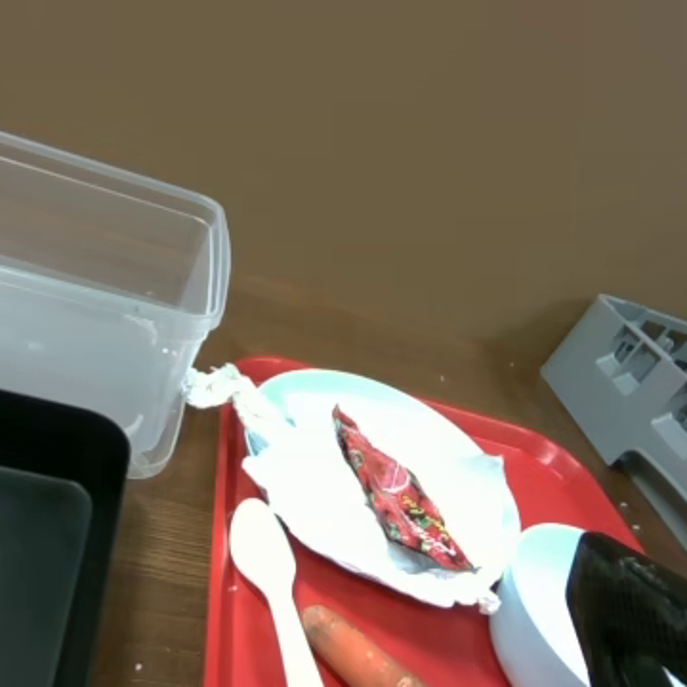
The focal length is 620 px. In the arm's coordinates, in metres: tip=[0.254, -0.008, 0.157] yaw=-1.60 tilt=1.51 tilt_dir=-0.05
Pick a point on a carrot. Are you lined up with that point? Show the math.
Carrot: at (363, 655)
Where the gripper would land if lowered straight down: below the picture
Gap right in the picture ≈ 0.096 m
Gap up in the picture ≈ 0.100 m
Picture right, in the arm's axes = (cos(yaw), sin(yaw)) = (cos(-1.60), sin(-1.60)) = (-0.029, -1.000)
Picture up, in the arm's axes = (-sin(yaw), cos(yaw)) = (1.000, -0.029)
Move = gap right × picture right + gap up × picture up = 0.096 × (-0.029, -1.000) + 0.100 × (1.000, -0.029) = (0.097, -0.099) m
New position = tip + move = (0.254, -0.008) + (0.097, -0.099) = (0.351, -0.107) m
Length of the move = √(0.097² + (-0.099)²) = 0.139 m
Lined up (within 0.02 m)? 0.139 ≥ 0.02, so no
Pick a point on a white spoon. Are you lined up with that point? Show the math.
White spoon: at (262, 554)
Where the gripper would land if lowered straight down: below the picture
Gap right in the picture ≈ 0.052 m
Gap up in the picture ≈ 0.151 m
Picture right, in the arm's axes = (cos(yaw), sin(yaw)) = (cos(-1.60), sin(-1.60)) = (-0.029, -1.000)
Picture up, in the arm's axes = (-sin(yaw), cos(yaw)) = (1.000, -0.029)
Move = gap right × picture right + gap up × picture up = 0.052 × (-0.029, -1.000) + 0.151 × (1.000, -0.029) = (0.149, -0.056) m
New position = tip + move = (0.254, -0.008) + (0.149, -0.056) = (0.403, -0.064) m
Length of the move = √(0.149² + (-0.056)²) = 0.159 m
Lined up (within 0.02 m)? 0.159 ≥ 0.02, so no
